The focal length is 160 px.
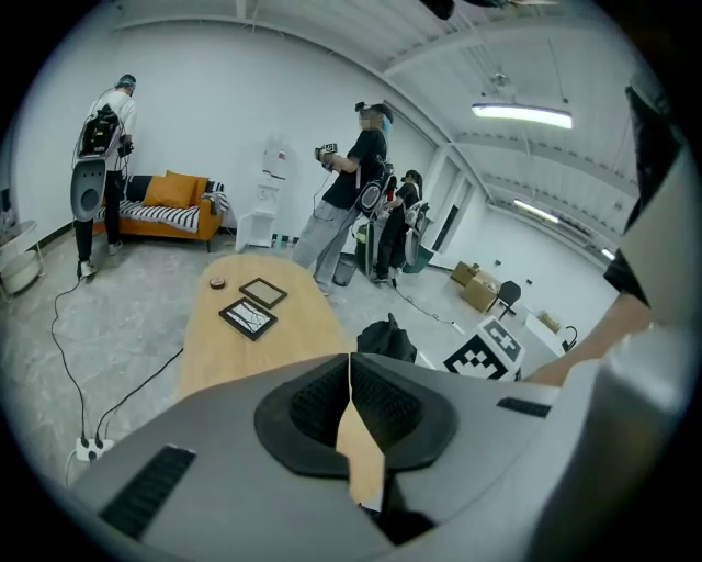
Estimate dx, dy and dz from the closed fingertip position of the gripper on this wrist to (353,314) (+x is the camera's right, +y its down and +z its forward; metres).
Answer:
(0.032, 0.259, 1.278)

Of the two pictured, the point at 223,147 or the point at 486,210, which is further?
the point at 486,210

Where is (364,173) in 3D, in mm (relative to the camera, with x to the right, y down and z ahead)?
(100, -668, 960)

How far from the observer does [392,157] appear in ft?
7.531

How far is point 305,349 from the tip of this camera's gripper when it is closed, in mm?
406

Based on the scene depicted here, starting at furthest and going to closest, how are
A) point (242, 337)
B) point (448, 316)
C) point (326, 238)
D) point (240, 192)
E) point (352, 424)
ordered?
point (448, 316) > point (240, 192) > point (326, 238) > point (242, 337) > point (352, 424)

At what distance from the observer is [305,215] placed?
211.5 centimetres

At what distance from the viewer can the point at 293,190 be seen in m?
1.867

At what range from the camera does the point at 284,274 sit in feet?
2.445

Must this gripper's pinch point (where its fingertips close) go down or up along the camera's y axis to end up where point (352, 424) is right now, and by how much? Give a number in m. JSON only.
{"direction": "down", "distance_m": 0.287}

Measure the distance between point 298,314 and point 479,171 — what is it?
4.837 metres

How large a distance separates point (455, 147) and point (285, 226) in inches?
140.27

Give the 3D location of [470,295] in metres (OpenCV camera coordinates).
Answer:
(2.304, 0.343, 2.740)

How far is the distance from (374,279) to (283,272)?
1.503 meters

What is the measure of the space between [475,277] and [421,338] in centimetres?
233.5

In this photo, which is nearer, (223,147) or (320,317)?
(320,317)

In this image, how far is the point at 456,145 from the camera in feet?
7.453

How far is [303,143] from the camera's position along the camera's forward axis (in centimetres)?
160.2

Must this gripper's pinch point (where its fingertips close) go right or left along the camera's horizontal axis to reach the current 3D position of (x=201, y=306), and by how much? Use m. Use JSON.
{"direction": "left", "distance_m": 0.475}

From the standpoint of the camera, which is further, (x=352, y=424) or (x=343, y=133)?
(x=343, y=133)

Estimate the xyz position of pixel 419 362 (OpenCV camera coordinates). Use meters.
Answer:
(0.538, 0.650, 1.129)

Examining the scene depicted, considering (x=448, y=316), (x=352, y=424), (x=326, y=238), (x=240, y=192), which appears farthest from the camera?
(x=448, y=316)

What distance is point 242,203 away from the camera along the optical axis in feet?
5.540

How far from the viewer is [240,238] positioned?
1494 millimetres

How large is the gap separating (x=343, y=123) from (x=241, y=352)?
251.1cm

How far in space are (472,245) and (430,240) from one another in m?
2.053

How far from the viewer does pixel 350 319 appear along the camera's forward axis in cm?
130.4
